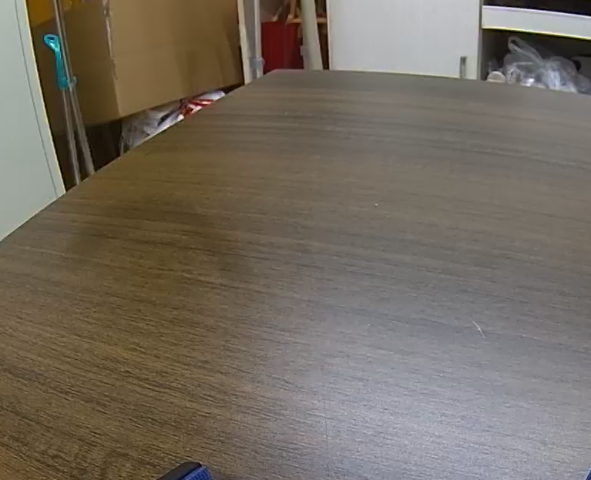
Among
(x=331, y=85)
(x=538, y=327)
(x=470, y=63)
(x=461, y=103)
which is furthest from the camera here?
(x=470, y=63)

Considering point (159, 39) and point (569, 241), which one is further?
point (159, 39)

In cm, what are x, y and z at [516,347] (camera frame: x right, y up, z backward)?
(7.8, -3.7, -19.0)

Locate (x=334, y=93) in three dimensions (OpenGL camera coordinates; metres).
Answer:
(0.032, 0.132, -0.506)

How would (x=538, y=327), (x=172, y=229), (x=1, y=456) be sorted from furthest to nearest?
1. (x=172, y=229)
2. (x=538, y=327)
3. (x=1, y=456)

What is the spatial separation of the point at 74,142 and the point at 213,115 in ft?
2.964

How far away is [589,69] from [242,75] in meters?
1.037

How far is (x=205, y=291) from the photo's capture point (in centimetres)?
24.5

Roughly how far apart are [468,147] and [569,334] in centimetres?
19.8

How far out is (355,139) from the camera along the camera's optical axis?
393 millimetres

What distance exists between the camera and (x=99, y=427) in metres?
0.181

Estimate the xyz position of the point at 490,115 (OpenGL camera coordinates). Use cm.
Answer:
(14.9, 10.2, -42.7)

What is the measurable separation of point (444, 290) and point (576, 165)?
172 mm

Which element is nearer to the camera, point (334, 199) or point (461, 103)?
point (334, 199)

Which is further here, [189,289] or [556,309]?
[189,289]

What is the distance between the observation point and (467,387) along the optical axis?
0.177 metres

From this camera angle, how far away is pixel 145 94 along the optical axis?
4.782 feet

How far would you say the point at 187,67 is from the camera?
5.162 feet

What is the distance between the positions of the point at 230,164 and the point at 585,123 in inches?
10.76

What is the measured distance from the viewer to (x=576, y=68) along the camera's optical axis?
143.1 cm

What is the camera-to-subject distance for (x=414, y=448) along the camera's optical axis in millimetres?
158

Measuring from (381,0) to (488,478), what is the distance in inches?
58.72

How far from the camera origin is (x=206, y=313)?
23.2cm
